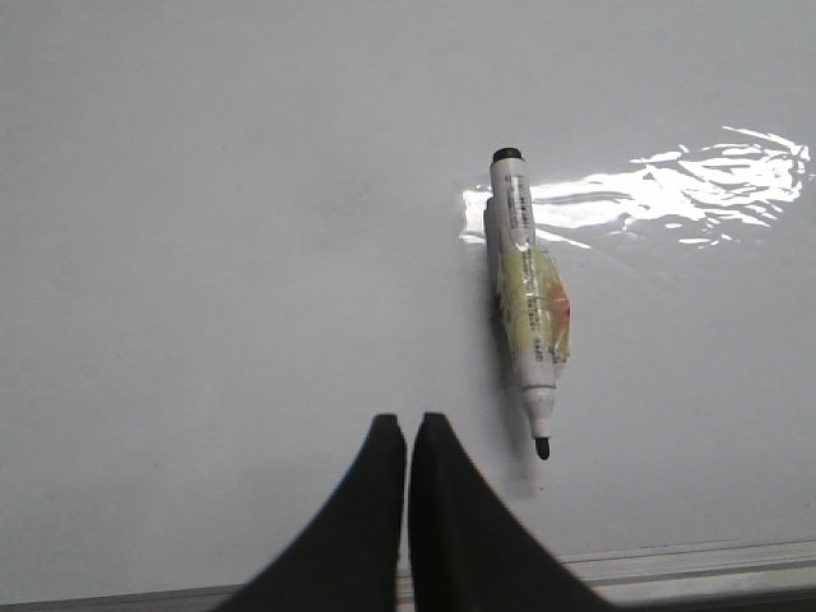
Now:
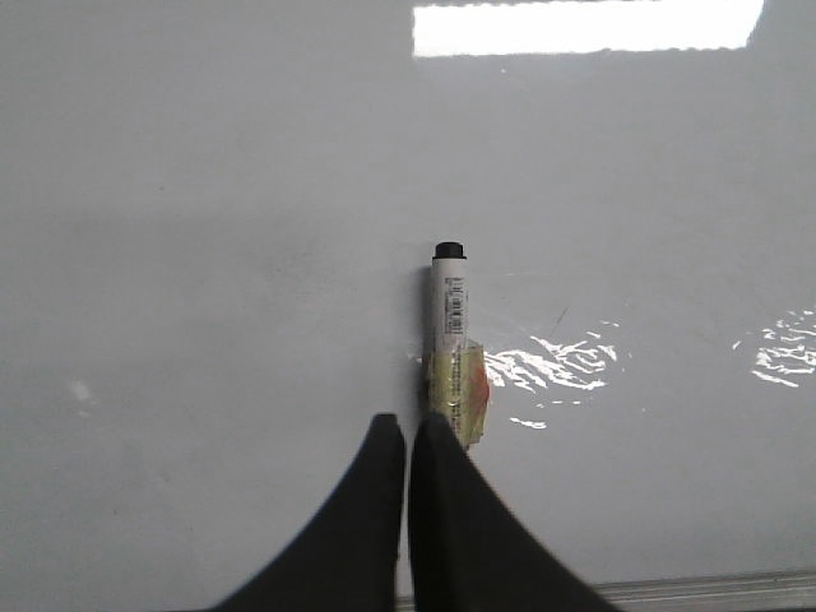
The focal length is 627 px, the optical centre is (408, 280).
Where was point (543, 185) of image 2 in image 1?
[595, 115]
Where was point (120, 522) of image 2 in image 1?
[161, 479]
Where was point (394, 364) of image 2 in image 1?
[460, 292]
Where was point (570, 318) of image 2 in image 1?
[648, 235]
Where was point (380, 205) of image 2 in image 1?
[432, 146]
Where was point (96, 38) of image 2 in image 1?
[172, 36]
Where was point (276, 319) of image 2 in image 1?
[332, 255]
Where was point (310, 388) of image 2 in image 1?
[370, 322]
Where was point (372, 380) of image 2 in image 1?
[438, 311]
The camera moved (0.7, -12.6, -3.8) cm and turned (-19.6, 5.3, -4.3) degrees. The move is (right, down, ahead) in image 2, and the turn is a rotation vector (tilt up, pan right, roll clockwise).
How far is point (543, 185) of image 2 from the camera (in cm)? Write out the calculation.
Same point in image 1: (595, 115)
Lens distortion: small
Corrected for the turn = (595, 115) rotated by (19.6, -5.3, 4.3) degrees = (580, -124)
Parallax in y = -124 − 185 = -309 px
Pixels from centre = -124 − 280 = -404 px
Depth = (focal length × move down − pixels from centre × move ahead) ÷ parallax = (627 × (-12.6) − (-404) × (-3.8)) ÷ (-309) = (-7900.2 − 1535.2) ÷ (-309) = -9435.4 ÷ (-309) = 30.5 cm
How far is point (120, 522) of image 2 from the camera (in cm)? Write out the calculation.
Same point in image 1: (161, 479)
Lens distortion: small
Corrected for the turn = (161, 479) rotated by (19.6, -5.3, 4.3) degrees = (97, 241)
Parallax in y = 241 − 522 = -281 px
Pixels from centre = 241 − 280 = -39 px
Depth = (focal length × move down − pixels from centre × move ahead) ÷ parallax = (627 × (-12.6) − (-39) × (-3.8)) ÷ (-281) = (-7900.2 − 148.2) ÷ (-281) = -8048.4 ÷ (-281) = 28.6 cm
